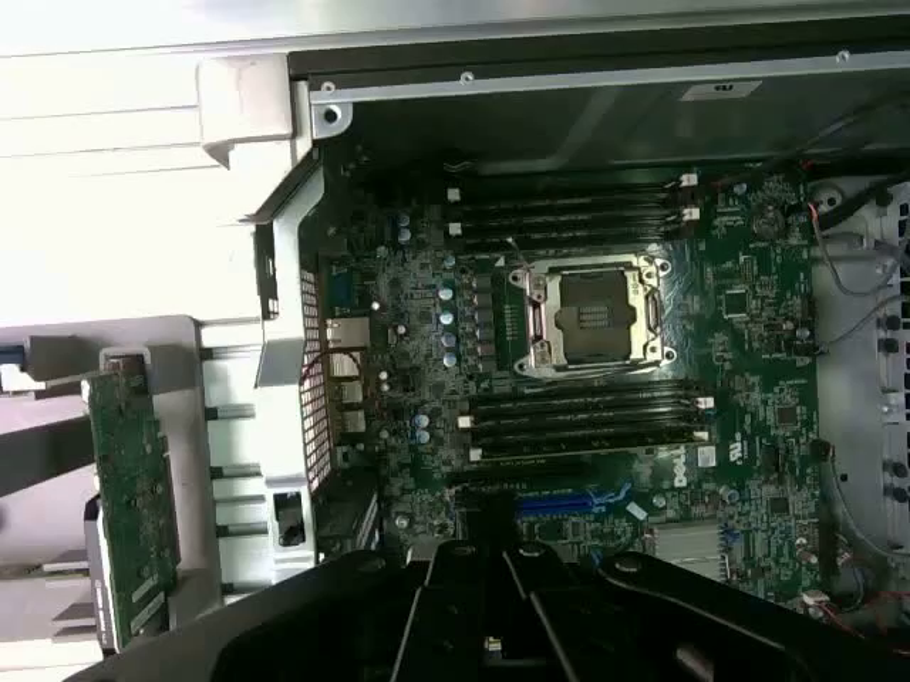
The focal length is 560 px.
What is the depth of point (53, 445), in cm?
31.1
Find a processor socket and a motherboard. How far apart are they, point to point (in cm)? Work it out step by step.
Processor socket: at (592, 306), depth: about 35.0 cm
Motherboard: at (586, 347), depth: about 35.1 cm
Difference in the image plane: about 2.6 cm
Depth difference = 35.1 - 35.0 = 0.1 cm
Distance = sqrt(difference in the image plane^2 + depth difference^2) = sqrt(2.6^2 + 0.1^2) = 2.6 cm
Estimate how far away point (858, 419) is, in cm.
37.1
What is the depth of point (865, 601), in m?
0.361
